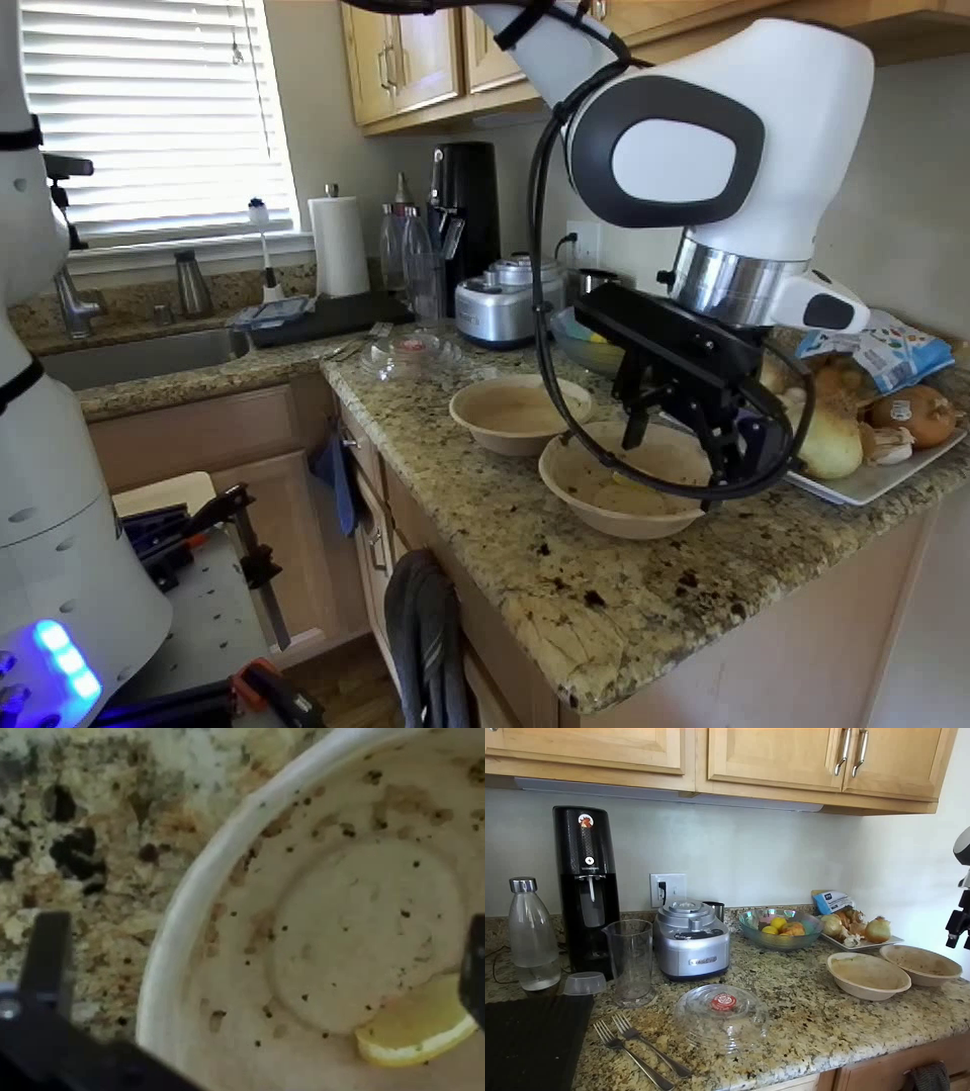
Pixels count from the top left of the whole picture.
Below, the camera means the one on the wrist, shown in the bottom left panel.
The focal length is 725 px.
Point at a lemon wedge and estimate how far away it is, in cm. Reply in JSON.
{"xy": [414, 1026], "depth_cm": 28.7}
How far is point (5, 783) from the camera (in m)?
0.240
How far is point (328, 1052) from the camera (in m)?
0.300
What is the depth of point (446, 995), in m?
0.290
